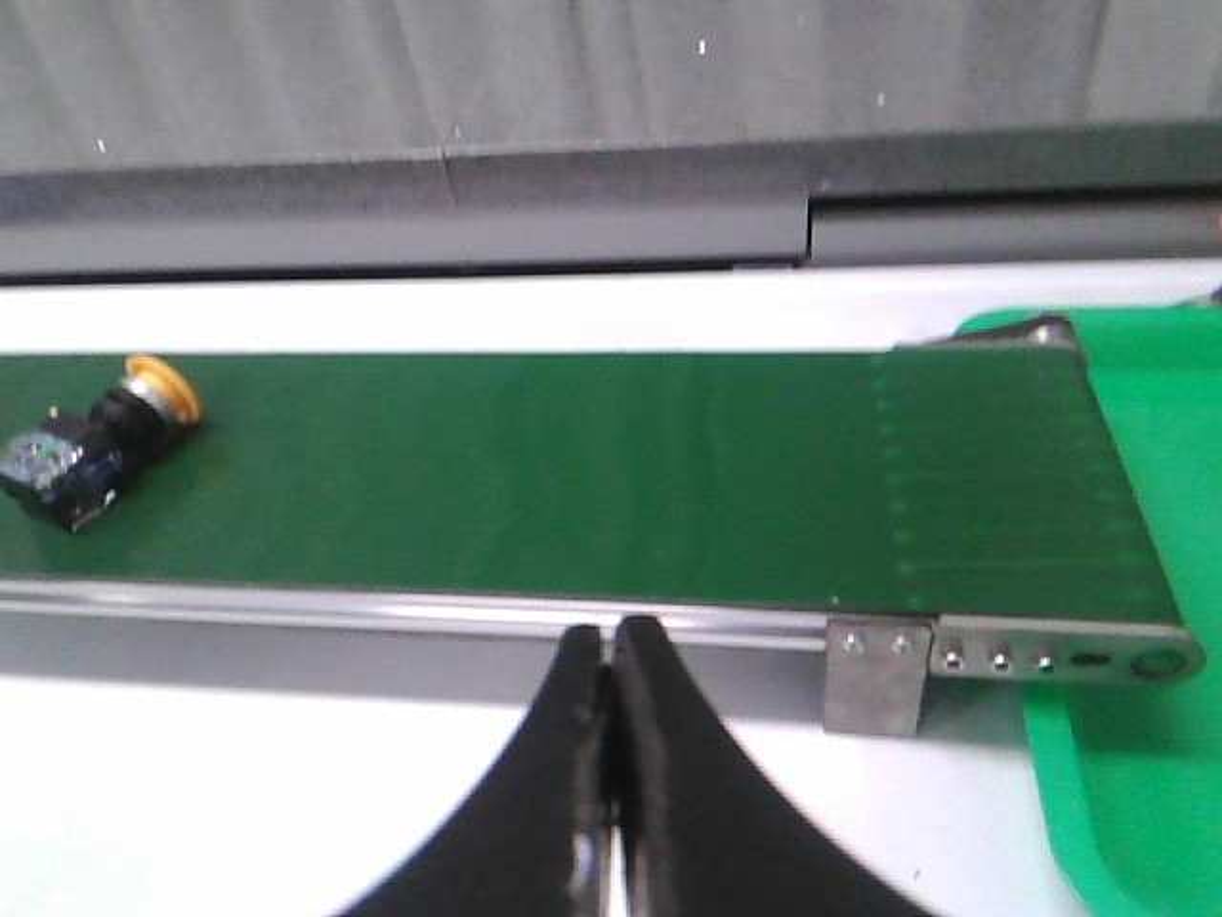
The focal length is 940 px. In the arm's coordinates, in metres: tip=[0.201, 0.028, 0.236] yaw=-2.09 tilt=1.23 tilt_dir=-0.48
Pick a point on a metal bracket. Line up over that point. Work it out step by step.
Metal bracket: at (875, 654)
Spot straight below the gripper: below the picture
Gap right in the picture ≈ 0.069 m
Gap up in the picture ≈ 0.131 m
Picture right, in the arm's axes = (cos(yaw), sin(yaw)) = (cos(-2.09), sin(-2.09)) = (-0.496, -0.868)
Picture up, in the arm's axes = (-sin(yaw), cos(yaw)) = (0.868, -0.496)
Move = gap right × picture right + gap up × picture up = 0.069 × (-0.496, -0.868) + 0.131 × (0.868, -0.496) = (0.079, -0.125) m
Target = tip + move = (0.201, 0.028) + (0.079, -0.125) = (0.280, -0.097) m
Distance to move = √(0.079² + (-0.125)²) = 0.148 m
Lined up already (within 0.02 m)? 0.148 ≥ 0.02, so no
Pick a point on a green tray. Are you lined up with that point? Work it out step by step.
Green tray: at (1127, 759)
Spot straight below the gripper: below the picture
Gap right in the picture ≈ 0.158 m
Gap up in the picture ≈ 0.117 m
Picture right, in the arm's axes = (cos(yaw), sin(yaw)) = (cos(-2.09), sin(-2.09)) = (-0.496, -0.868)
Picture up, in the arm's axes = (-sin(yaw), cos(yaw)) = (0.868, -0.496)
Move = gap right × picture right + gap up × picture up = 0.158 × (-0.496, -0.868) + 0.117 × (0.868, -0.496) = (0.023, -0.195) m
Target = tip + move = (0.201, 0.028) + (0.023, -0.195) = (0.224, -0.167) m
Distance to move = √(0.023² + (-0.195)²) = 0.196 m
Lined up (within 0.02 m)? 0.196 ≥ 0.02, so no
